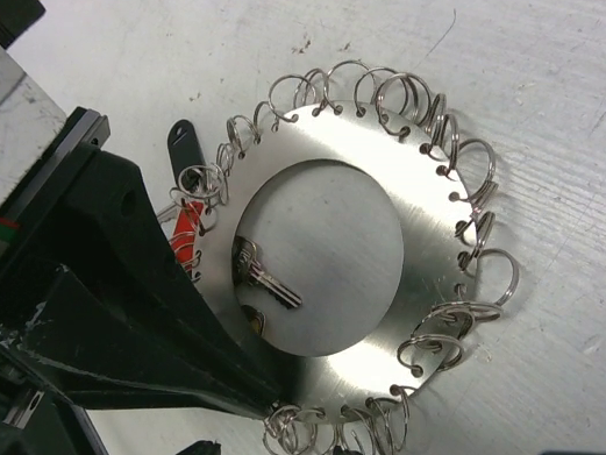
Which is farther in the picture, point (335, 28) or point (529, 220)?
point (335, 28)

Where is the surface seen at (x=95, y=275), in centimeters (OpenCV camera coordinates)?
(-6.1, 1.4, 13.1)

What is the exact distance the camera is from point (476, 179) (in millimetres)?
165

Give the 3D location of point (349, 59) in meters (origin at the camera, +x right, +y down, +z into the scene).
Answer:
(0.020, -0.073, 0.203)

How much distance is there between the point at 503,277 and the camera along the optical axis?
0.155m

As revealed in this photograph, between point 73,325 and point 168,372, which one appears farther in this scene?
point 168,372

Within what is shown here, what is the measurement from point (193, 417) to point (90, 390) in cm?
10.3

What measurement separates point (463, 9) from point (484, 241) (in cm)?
8.7

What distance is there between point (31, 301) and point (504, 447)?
0.146 meters

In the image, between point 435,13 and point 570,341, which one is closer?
point 570,341

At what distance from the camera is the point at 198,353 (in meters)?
0.153

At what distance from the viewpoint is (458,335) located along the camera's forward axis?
159mm

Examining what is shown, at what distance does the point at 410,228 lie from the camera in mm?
176

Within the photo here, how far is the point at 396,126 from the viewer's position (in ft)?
0.608

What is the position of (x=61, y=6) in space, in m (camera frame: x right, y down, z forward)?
(-0.216, -0.197, 0.396)

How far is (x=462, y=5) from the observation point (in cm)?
17.5

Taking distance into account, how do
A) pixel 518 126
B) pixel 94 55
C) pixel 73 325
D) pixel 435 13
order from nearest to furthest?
pixel 73 325, pixel 518 126, pixel 435 13, pixel 94 55

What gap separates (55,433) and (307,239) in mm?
248

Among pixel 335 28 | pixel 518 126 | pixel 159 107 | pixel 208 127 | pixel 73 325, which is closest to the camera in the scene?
pixel 73 325

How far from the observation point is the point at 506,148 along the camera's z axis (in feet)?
0.525

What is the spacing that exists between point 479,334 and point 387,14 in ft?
0.435

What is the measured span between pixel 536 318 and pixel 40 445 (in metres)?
0.344

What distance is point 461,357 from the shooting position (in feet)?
0.522
